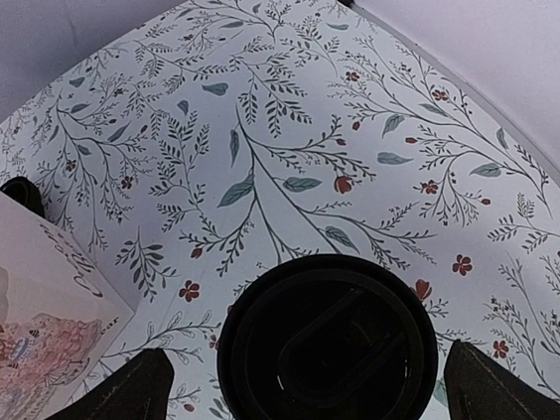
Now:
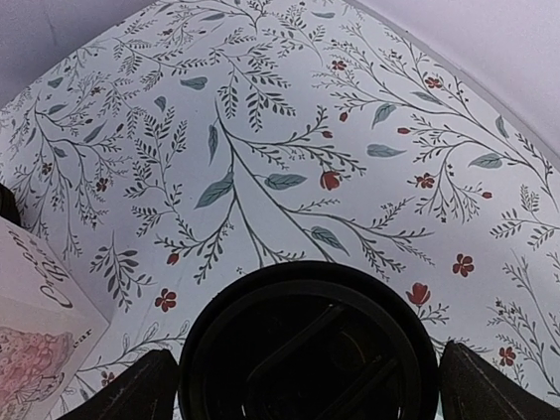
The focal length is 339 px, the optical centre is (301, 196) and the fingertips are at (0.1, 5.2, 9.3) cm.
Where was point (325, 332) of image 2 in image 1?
[346, 311]
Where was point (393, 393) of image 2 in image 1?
[400, 363]
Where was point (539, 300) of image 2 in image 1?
[531, 299]
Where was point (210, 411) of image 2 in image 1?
[246, 377]
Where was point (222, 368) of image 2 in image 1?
[258, 341]
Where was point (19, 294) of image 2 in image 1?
[57, 283]
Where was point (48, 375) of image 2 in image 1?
[75, 360]
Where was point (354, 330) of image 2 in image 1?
[369, 309]
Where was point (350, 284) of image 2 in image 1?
[368, 273]
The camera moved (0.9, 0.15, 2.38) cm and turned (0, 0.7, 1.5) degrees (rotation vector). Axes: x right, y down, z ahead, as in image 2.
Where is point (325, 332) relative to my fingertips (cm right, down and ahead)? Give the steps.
Same point in image 1: (346, 311)
Lens distortion: small
With the camera's turn undone = (346, 311) rotated by (0, -0.7, -1.5) degrees = (345, 310)
Disparity in y = 310 − 332 = -22 px
Pixels from centre = 310 − 196 = 114 px
Depth = (focal length × move down − pixels from centre × move ahead) / disparity = (339 × 0.15 − 114 × 2.38) / (-22) = (50.85 − 271.32) / (-22) = -220.47 / (-22) = 10.0 cm
Right of the camera ≈ 0.8 cm
Down from the camera ≈ 4.2 cm
Offset = (right, down, depth) − fingertips = (0.8, 4.2, 10.0) − (0.1, 5.2, 9.3) = (0.7, -1.0, 0.7) cm
Would the fingertips close on that exact spot? maybe
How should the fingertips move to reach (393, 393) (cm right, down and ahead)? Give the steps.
Same point in image 1: (400, 363)
Lens distortion: too large to triangulate
Depth by eye ≈ 8.5 cm
Right of the camera ≈ 2.7 cm
Down from the camera ≈ 5.8 cm
Offset = (right, down, depth) − fingertips = (2.7, 5.8, 8.5) − (0.1, 5.2, 9.3) = (2.6, 0.6, -0.8) cm
Would the fingertips close on that exact spot? maybe
